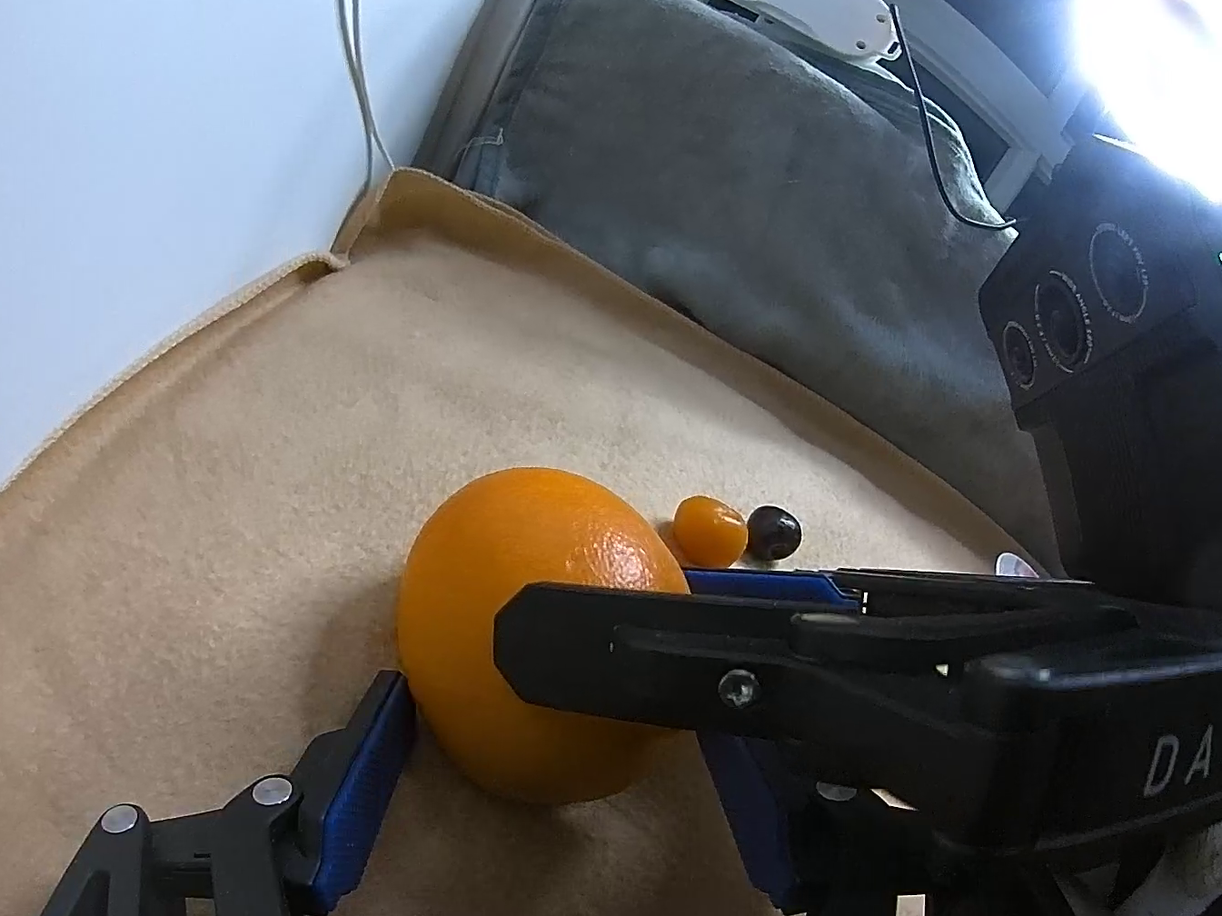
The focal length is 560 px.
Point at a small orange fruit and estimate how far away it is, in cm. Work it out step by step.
Pixel: (707, 532)
Edges: (673, 521), (746, 545)
Size in pixels = √((746 − 673)² + (545 − 521)²) = 77 px
Real size ≈ 2.8 cm
Depth = focal length × real size ÷ size in pixels = 560 × 2.8 ÷ 77 = 20.4 cm
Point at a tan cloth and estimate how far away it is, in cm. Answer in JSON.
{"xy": [167, 605], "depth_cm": 10.8}
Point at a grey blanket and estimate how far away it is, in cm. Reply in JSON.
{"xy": [768, 195], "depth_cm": 24.2}
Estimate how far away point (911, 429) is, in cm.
29.8
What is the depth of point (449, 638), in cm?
9.6
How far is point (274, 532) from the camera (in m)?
0.134
